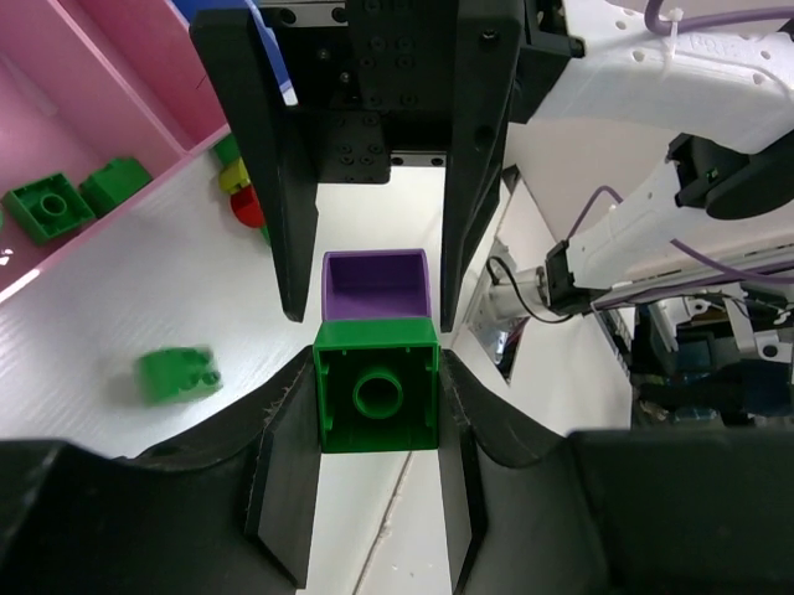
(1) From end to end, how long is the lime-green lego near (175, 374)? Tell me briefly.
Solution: That's around 0.049 m.
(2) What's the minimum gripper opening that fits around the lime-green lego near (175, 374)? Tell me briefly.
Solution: Something like 0.034 m.
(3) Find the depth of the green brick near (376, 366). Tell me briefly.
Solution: I'd say 0.125 m.
